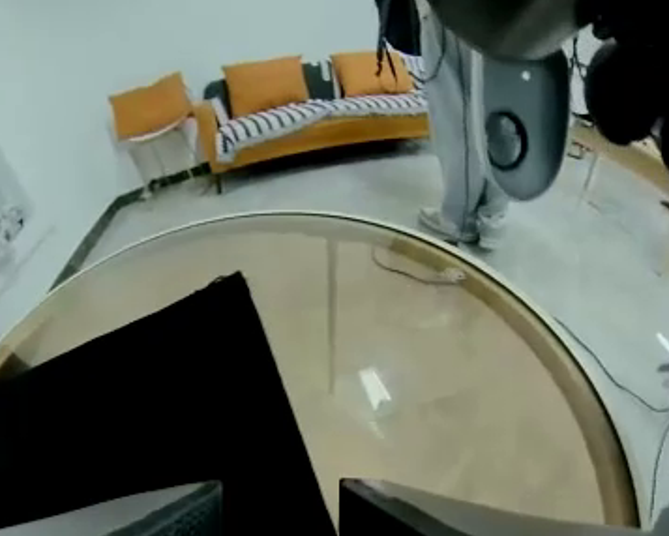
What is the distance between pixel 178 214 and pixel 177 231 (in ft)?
4.833

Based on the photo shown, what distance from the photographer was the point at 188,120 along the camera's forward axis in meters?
1.790

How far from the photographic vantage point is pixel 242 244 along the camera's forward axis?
1.105ft

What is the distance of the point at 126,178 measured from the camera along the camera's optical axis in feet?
6.115

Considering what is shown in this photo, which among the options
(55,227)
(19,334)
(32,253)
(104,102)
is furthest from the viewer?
(104,102)

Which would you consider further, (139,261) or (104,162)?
(104,162)

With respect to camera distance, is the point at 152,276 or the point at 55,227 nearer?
the point at 152,276

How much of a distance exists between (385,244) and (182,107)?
6.696 ft

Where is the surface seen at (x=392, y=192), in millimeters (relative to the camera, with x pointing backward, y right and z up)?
(-1534, 304, 399)

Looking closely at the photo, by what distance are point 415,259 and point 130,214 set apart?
213.5cm

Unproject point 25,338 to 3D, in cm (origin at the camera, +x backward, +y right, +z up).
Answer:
(-20.7, -35.7, -5.9)

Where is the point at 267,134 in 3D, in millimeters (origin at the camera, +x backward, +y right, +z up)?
(-1589, -357, 777)

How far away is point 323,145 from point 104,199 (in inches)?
61.21

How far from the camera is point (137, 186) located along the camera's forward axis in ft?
6.379

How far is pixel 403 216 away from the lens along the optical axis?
132.9cm

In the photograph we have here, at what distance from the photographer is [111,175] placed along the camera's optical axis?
5.861ft

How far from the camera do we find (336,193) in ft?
5.076

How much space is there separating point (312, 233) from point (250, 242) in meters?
0.076

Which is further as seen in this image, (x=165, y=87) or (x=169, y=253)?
(x=165, y=87)

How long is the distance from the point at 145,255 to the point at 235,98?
194.0 cm

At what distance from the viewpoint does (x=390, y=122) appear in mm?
1786

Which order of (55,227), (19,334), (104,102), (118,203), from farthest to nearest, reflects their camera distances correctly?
(118,203)
(104,102)
(55,227)
(19,334)

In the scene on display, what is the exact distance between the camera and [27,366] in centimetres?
19.9
